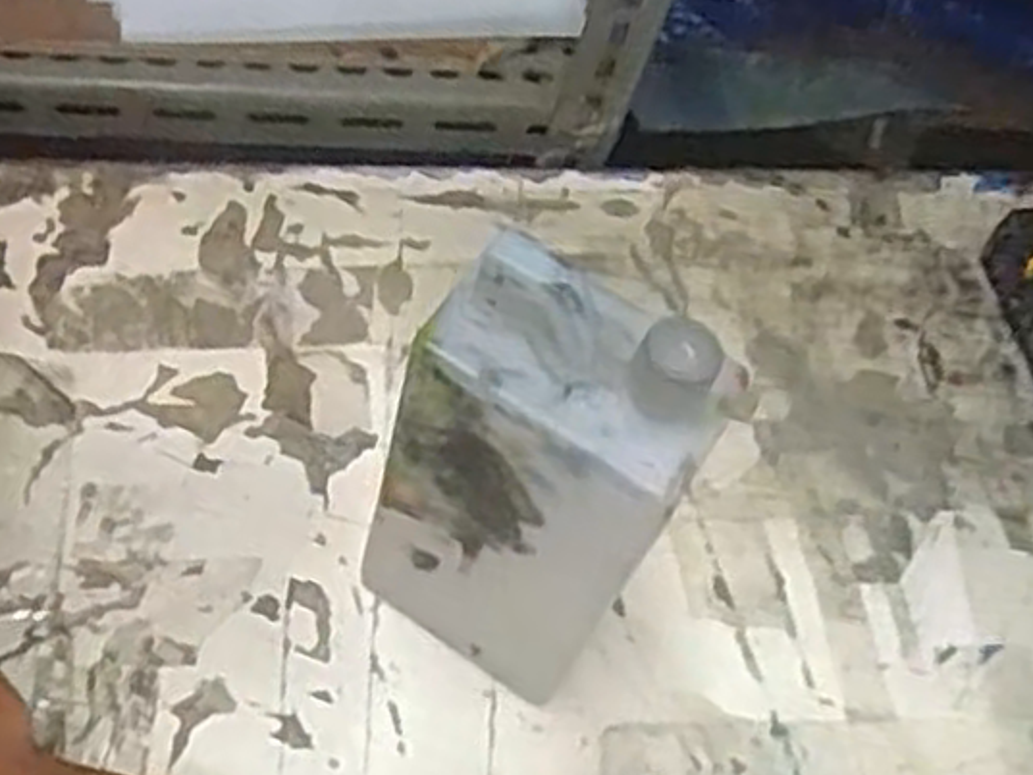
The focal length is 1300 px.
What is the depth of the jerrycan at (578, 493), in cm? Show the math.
Endpoints: (621, 295), (423, 630)
Physical span: about 13.9 cm
Apparent span = sqrt((621 - 423)^2 + (630 - 295)^2) = 389 px
Distance from the camera = focal length * physical span / apparent span = 1300 * 13.9 / 389 = 46.5 cm
